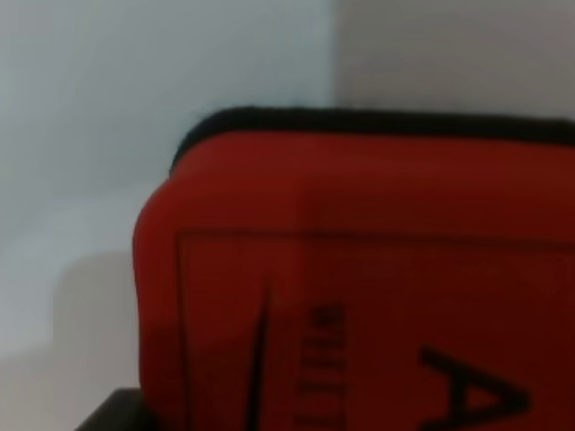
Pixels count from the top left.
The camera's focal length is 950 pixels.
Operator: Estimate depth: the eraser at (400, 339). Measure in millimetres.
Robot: 99
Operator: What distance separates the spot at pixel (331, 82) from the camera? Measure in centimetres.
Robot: 10.8
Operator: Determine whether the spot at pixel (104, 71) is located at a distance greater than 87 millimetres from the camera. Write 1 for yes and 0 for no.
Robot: 1
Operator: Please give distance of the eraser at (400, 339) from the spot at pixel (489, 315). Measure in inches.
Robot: 0.4
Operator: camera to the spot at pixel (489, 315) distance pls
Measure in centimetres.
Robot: 9.7
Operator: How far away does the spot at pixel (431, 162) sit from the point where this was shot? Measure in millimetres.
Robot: 97
